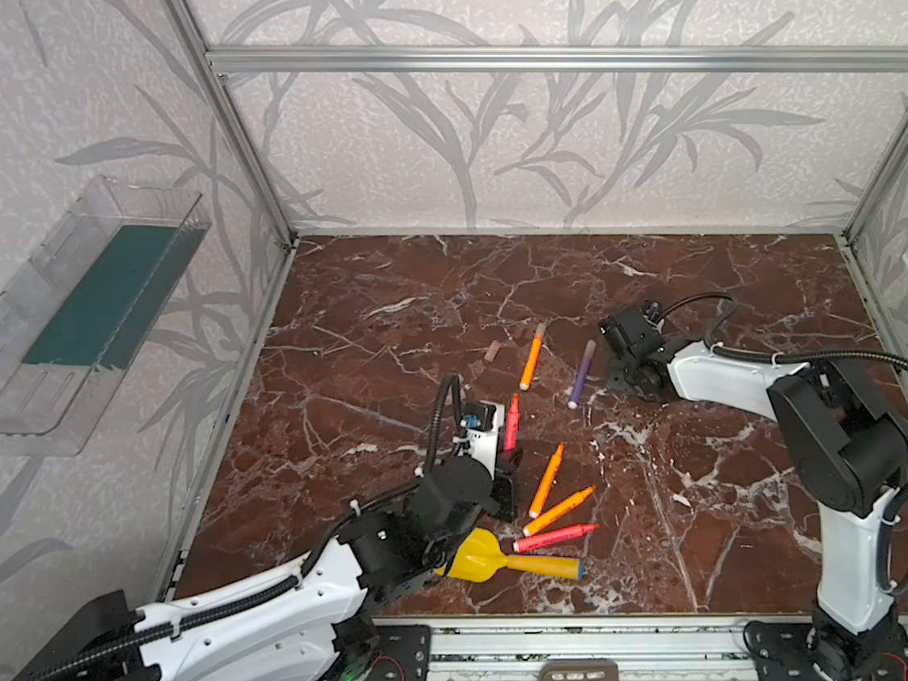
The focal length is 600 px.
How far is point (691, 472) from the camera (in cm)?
91.4
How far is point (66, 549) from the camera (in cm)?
71.7
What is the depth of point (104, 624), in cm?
44.1
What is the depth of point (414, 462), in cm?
92.6
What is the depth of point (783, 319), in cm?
110.3
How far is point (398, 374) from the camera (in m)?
1.03
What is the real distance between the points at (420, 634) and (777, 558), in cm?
49.5
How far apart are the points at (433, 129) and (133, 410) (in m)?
0.65
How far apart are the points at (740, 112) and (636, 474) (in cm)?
65.6
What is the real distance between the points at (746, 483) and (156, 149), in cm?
101.0
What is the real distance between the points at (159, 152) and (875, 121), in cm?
119.5
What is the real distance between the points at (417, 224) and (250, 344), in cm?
40.1
